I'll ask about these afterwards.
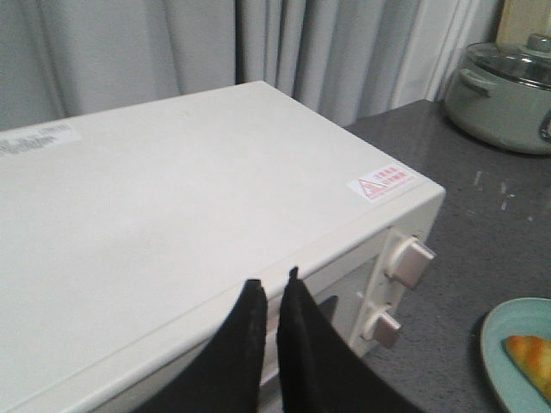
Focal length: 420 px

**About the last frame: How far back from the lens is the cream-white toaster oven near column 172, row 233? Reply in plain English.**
The cream-white toaster oven near column 172, row 233 has a depth from the camera of 23.0 centimeters.

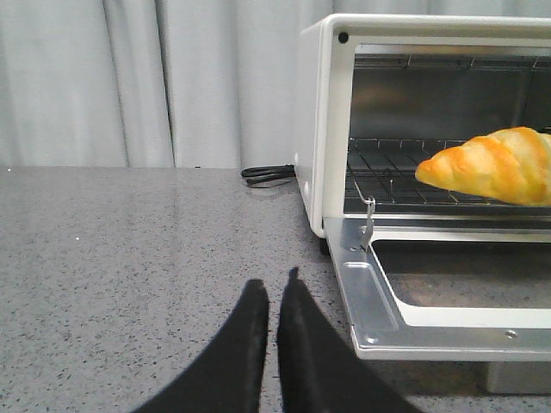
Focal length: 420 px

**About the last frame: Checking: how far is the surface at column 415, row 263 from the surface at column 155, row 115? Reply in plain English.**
The surface at column 415, row 263 and the surface at column 155, row 115 sit about 45.1 centimeters from each other.

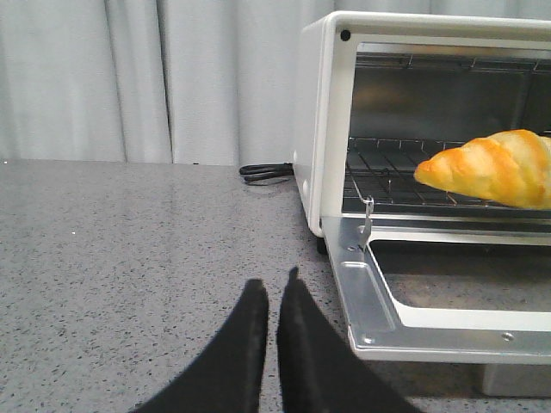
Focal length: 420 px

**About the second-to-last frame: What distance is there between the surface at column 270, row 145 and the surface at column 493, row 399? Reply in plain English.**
A string stretched from the surface at column 270, row 145 to the surface at column 493, row 399 would measure 51.3 centimeters.

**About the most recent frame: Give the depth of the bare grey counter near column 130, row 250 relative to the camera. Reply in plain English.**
In camera coordinates, the bare grey counter near column 130, row 250 has a depth of 38.9 centimeters.

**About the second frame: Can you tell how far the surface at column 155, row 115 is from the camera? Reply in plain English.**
The surface at column 155, row 115 has a depth from the camera of 65.0 centimeters.

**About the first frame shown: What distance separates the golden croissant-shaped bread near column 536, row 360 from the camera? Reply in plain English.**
By my estimate, the golden croissant-shaped bread near column 536, row 360 is 39.6 centimeters from the camera.

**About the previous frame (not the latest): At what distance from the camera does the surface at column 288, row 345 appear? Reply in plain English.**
Relative to the camera, the surface at column 288, row 345 sits at a depth of 9.0 centimeters.

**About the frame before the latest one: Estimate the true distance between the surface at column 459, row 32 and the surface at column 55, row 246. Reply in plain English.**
Measured point to point, the surface at column 459, row 32 and the surface at column 55, row 246 are 39.5 centimeters apart.

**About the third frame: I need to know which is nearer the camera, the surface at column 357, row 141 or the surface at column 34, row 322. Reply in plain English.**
In the depth comparison of the surface at column 357, row 141 and the surface at column 34, row 322, the closer one is the surface at column 34, row 322.

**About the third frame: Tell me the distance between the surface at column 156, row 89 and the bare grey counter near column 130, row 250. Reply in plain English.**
The 3D distance between the surface at column 156, row 89 and the bare grey counter near column 130, row 250 comes to 32.5 centimeters.

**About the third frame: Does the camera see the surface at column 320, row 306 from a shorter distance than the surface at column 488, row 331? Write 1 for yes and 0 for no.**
0

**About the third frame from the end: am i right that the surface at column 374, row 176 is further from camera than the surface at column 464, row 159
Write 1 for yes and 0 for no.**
0

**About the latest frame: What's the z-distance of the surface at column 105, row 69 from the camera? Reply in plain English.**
The range from the camera to the surface at column 105, row 69 is 63.5 centimeters.

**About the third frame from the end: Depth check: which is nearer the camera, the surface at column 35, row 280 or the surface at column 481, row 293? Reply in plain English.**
Of the surface at column 481, row 293 and the surface at column 35, row 280, the one nearer the lens is the surface at column 35, row 280.

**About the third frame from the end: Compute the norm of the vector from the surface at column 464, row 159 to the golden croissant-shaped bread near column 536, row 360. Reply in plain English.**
A straight line from the surface at column 464, row 159 to the golden croissant-shaped bread near column 536, row 360 would be 40.3 centimeters long.

